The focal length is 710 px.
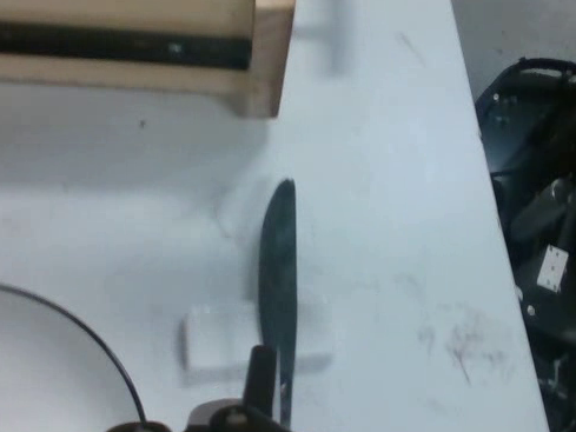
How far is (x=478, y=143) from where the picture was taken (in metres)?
0.395

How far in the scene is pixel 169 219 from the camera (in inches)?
14.43

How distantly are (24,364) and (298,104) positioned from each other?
192mm

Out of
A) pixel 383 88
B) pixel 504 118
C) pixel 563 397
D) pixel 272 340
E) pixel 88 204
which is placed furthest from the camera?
pixel 504 118

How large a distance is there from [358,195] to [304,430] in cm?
12.4

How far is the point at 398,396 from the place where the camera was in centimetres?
34.3

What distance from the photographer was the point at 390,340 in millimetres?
352

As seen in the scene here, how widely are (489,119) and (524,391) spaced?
53.8 centimetres

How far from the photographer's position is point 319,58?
407 mm

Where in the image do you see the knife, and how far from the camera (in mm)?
[276, 285], 335 mm

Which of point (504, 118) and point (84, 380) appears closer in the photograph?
point (84, 380)

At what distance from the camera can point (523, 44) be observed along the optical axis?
1.043 meters

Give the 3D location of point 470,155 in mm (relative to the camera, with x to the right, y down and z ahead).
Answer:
(100, -33, 390)

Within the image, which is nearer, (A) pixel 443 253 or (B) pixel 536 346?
(A) pixel 443 253

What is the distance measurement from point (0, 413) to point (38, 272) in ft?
0.222

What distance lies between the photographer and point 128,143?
0.381 metres

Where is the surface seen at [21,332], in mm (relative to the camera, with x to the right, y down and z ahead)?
(-124, 55, 337)

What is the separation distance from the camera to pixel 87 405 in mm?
330
